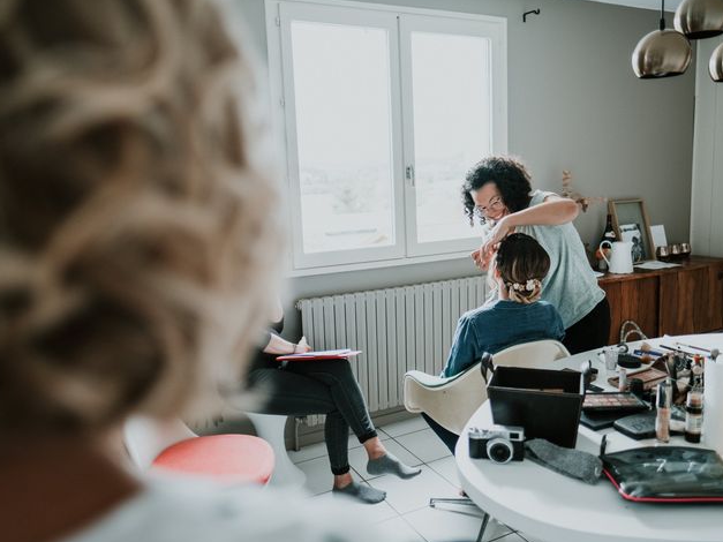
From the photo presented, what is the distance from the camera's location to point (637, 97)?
4092mm

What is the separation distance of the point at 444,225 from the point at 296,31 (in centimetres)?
143

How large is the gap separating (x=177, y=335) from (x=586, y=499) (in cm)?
108

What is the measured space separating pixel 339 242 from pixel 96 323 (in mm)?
2887

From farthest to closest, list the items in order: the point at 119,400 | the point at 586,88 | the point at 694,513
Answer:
the point at 586,88 → the point at 694,513 → the point at 119,400

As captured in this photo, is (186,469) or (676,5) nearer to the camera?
(186,469)

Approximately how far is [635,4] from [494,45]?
4.28 ft

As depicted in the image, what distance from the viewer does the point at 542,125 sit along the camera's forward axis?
12.1 ft

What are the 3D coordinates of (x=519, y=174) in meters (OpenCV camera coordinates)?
(0.69, -0.42, 2.43)

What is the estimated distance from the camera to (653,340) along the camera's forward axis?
85.8 inches

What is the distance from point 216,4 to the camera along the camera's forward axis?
35cm

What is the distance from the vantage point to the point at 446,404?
6.52 feet

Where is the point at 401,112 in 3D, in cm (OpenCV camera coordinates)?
(24, -92, 322)

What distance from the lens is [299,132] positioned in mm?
3022

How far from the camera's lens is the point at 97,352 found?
31 centimetres

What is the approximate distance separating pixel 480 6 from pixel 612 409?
8.97 ft

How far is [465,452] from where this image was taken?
53.9 inches

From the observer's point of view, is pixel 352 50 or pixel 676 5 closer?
pixel 352 50

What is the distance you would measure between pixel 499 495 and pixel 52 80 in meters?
1.17

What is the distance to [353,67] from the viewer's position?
10.2 ft

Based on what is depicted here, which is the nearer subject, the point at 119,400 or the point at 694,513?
the point at 119,400

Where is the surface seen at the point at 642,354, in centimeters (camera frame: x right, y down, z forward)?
(98, 29, 194)

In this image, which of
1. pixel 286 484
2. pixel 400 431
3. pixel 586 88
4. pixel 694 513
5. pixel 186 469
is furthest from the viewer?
pixel 586 88
